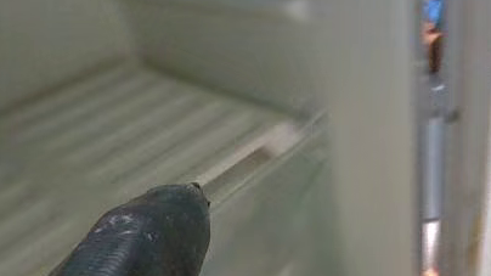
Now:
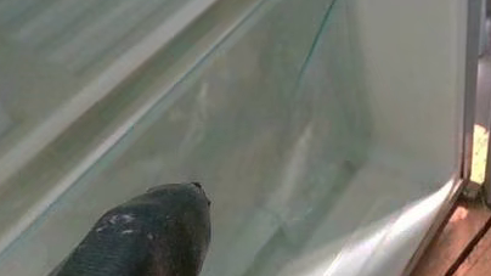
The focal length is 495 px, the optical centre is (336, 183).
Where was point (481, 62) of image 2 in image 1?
[428, 224]
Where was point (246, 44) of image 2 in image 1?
[251, 194]
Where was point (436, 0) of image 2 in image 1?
[393, 174]
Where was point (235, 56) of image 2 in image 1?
[242, 202]
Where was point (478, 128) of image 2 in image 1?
[428, 273]
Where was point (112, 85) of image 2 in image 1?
hidden
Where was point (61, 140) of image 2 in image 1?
hidden
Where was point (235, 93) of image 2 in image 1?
[238, 229]
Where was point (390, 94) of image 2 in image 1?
[358, 240]
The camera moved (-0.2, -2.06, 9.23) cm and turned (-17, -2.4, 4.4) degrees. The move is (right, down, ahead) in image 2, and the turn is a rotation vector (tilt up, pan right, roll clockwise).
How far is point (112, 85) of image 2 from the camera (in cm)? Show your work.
Match in image 1: hidden, so can't triangulate
Depth by eye ≈ 21.6 cm
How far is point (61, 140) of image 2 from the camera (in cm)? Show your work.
Match in image 1: hidden, so can't triangulate
Depth by eye ≈ 21.1 cm
